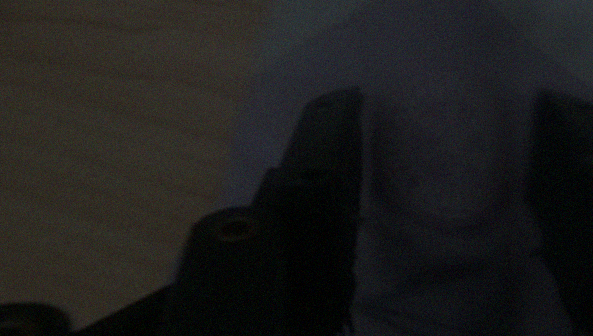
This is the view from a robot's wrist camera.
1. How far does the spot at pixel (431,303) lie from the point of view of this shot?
93 mm.
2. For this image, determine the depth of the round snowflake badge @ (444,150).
94 mm.
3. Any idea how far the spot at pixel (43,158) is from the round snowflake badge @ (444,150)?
125 mm.
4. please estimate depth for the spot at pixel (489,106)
93 mm.
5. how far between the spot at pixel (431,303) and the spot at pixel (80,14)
148 mm.
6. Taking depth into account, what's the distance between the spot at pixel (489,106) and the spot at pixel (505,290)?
30 mm.
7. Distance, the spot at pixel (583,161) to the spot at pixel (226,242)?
46 mm.
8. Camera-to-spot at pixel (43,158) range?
174 mm.
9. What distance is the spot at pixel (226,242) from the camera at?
68 mm.
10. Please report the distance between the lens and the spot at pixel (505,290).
91 mm.
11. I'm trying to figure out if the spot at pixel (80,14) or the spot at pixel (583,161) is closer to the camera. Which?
The spot at pixel (583,161).
